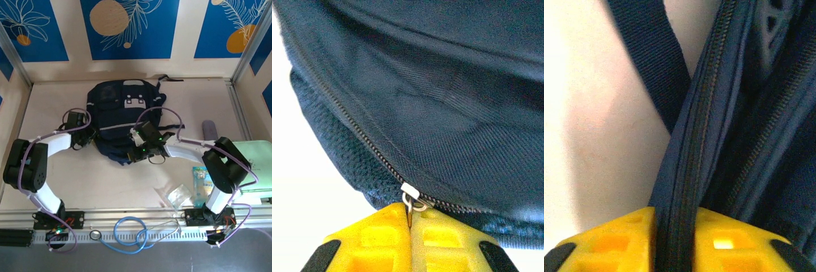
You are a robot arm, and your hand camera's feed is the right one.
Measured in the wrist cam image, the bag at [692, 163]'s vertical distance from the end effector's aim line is 3.2 centimeters up.
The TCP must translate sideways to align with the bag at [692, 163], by 0.6 centimeters to the right.
